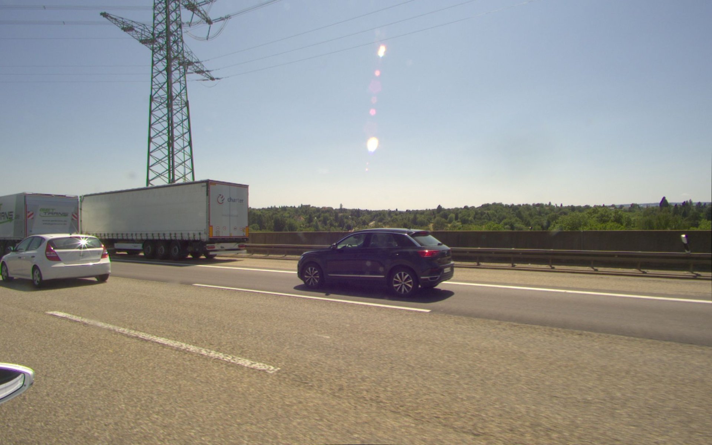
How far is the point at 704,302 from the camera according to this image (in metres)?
7.97

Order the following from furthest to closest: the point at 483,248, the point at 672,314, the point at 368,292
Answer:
the point at 483,248 > the point at 368,292 > the point at 672,314

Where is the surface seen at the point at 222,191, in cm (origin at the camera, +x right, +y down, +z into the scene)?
(-667, -184, 1819)

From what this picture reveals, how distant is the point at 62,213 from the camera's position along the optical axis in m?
21.6

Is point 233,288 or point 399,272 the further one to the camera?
point 233,288

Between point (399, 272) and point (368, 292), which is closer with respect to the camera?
point (399, 272)

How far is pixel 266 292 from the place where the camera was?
8.94 metres

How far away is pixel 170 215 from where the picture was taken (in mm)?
19743

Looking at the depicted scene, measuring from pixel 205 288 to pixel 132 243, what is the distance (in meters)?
15.4

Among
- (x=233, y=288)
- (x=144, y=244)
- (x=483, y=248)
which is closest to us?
(x=233, y=288)

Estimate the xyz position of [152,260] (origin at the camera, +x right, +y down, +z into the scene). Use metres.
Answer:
(-10.94, 1.59, 19.58)

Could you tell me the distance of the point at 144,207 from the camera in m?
21.1

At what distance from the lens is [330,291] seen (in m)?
9.15

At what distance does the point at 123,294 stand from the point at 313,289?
465 centimetres

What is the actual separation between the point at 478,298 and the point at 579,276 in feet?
19.6

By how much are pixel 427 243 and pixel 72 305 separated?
306 inches

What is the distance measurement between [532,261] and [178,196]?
690 inches

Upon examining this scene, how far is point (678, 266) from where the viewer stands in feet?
40.7

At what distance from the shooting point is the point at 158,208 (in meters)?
20.3

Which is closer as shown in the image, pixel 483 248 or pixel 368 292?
pixel 368 292

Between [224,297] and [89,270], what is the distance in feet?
17.5

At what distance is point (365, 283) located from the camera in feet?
28.4

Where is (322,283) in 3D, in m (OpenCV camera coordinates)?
(-0.89, 1.36, 9.45)
